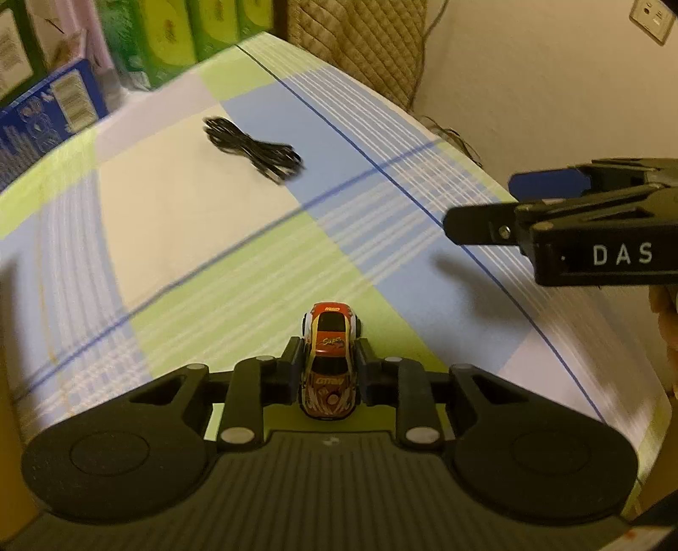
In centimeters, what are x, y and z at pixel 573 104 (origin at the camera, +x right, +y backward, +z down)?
(52.2, -45.8, -35.1)

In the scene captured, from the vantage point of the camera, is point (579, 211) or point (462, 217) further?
point (462, 217)

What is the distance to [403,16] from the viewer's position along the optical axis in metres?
0.556

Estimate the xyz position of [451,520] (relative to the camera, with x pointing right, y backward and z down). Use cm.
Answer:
(2.0, -3.6, 4.1)

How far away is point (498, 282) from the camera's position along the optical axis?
0.207 m

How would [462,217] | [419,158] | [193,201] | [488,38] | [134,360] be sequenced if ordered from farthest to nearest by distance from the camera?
[488,38] > [419,158] > [193,201] > [134,360] > [462,217]

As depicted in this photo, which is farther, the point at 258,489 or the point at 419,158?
the point at 419,158

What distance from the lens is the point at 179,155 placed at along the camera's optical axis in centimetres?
24.8

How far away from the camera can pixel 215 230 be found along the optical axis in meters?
0.213

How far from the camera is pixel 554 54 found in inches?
16.55

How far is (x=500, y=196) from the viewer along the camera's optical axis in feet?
0.817

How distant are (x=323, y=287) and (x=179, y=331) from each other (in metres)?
0.096

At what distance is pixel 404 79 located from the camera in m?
0.719

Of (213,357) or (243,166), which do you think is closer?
(213,357)

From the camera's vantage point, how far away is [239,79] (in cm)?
31.4

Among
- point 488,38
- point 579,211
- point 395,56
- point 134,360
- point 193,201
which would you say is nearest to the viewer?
point 579,211

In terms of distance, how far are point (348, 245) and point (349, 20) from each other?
0.575 meters

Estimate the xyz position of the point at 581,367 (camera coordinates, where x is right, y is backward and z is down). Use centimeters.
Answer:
(18.9, -17.4, 7.5)

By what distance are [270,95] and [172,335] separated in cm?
25.9

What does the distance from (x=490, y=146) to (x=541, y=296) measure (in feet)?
2.181

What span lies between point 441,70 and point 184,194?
76.6 centimetres

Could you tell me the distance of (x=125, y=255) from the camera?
0.651 ft

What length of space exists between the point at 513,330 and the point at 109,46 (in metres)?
0.532
